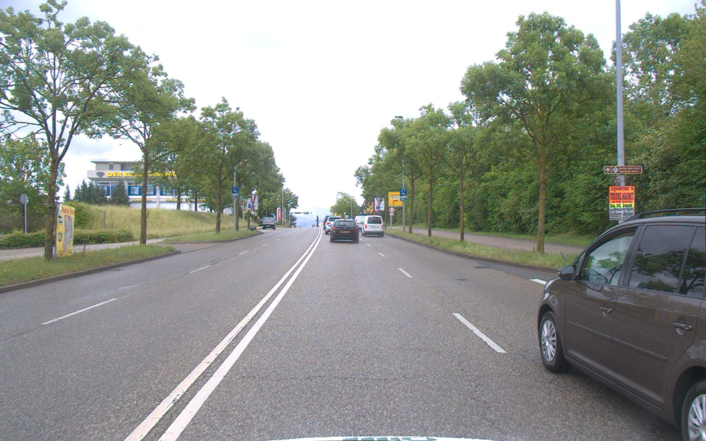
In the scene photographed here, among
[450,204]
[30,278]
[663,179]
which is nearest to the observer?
[30,278]

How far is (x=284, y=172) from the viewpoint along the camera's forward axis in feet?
218

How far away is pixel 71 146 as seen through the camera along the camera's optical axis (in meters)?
19.3

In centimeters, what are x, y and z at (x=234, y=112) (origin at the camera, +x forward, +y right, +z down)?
(4771, -997, -802)

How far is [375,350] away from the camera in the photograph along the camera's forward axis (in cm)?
694

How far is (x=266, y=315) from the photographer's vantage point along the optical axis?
30.8ft

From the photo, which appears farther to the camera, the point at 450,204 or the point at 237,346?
the point at 450,204

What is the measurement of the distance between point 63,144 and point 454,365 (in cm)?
1866

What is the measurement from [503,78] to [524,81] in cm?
65

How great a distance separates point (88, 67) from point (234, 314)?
12.1 metres

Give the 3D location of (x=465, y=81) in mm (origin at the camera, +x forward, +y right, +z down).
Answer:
(18774, 3382, -4086)

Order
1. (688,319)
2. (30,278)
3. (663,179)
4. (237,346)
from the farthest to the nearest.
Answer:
(663,179), (30,278), (237,346), (688,319)

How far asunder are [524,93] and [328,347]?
50.8 ft

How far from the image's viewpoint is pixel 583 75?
1858 cm

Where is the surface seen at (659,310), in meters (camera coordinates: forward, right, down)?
(4.25, 2.15, 0.64)

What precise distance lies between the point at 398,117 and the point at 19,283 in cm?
3719

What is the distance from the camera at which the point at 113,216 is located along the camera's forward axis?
155 feet

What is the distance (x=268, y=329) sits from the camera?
26.9ft

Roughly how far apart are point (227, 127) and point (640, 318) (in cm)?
4357

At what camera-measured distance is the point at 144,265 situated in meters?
21.4

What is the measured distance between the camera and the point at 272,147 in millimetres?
47311

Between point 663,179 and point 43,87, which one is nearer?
point 43,87
